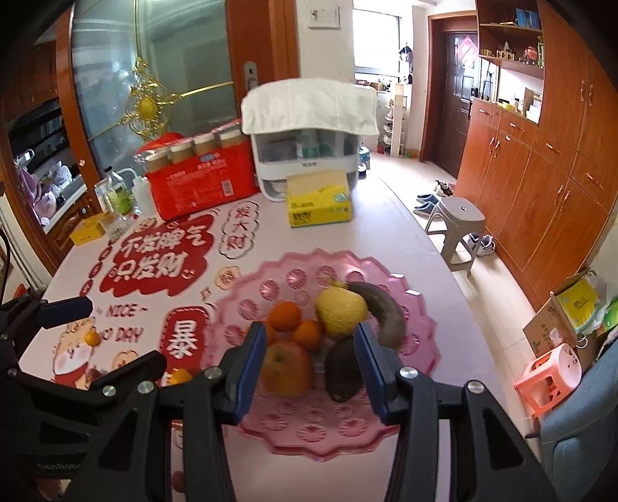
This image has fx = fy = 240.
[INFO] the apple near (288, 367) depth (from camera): 9.2 in
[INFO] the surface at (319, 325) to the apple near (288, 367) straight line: 2.9 in
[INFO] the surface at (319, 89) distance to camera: 16.1 in
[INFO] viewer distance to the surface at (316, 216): 19.3 in
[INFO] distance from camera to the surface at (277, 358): 9.7 in
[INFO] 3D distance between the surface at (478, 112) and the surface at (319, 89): 69.1 in
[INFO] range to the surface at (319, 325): 11.5 in
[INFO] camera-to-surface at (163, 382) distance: 10.8 in
